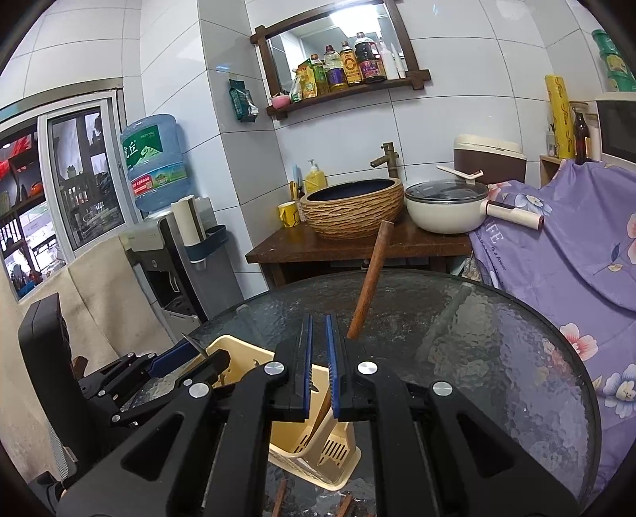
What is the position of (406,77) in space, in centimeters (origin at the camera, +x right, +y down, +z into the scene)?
(36.3, -72.9, 74.8)

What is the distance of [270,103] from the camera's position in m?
1.050

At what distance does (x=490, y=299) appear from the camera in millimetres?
377

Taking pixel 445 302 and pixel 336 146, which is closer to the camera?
pixel 445 302

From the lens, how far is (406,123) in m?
0.895

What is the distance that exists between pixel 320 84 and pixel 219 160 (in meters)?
0.544

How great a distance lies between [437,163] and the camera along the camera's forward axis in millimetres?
923

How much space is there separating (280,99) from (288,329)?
994 millimetres

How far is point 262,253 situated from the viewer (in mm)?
901

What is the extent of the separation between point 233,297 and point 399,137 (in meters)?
1.041

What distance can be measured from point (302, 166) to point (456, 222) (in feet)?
2.653

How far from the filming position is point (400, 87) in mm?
825

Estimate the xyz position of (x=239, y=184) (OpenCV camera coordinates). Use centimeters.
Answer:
(-30.9, -28.8, 90.9)

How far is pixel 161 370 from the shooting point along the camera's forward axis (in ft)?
0.520

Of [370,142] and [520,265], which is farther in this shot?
[370,142]

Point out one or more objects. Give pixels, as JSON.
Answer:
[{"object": "glass table", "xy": [497, 338]}]

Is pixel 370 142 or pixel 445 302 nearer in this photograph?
pixel 445 302

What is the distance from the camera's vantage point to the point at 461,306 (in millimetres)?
390
